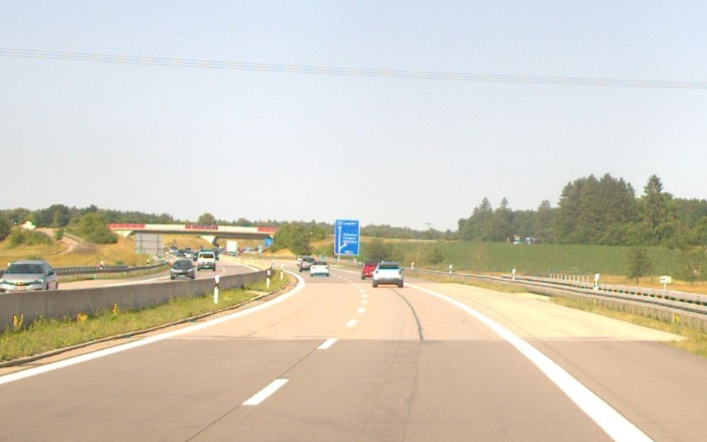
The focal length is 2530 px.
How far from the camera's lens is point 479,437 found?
22256 mm

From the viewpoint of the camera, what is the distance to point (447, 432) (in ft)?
74.5

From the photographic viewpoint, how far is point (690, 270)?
247ft

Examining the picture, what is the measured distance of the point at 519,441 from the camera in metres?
21.7
